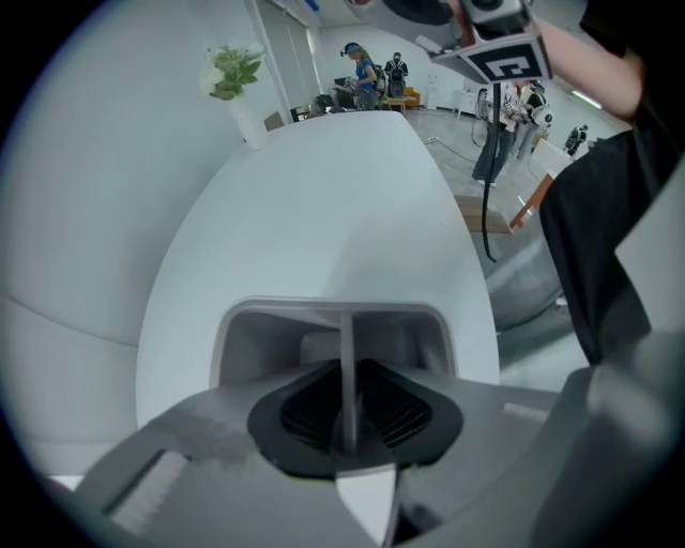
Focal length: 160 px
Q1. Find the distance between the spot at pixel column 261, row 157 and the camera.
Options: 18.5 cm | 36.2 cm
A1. 36.2 cm

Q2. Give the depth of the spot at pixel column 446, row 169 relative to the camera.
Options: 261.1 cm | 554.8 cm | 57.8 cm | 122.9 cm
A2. 122.9 cm

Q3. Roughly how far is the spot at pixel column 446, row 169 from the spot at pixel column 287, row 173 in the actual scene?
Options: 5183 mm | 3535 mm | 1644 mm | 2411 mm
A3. 1644 mm

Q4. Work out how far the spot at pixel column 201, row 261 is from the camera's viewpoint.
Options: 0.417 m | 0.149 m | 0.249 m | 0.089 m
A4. 0.249 m

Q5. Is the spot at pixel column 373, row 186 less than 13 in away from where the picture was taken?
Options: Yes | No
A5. Yes

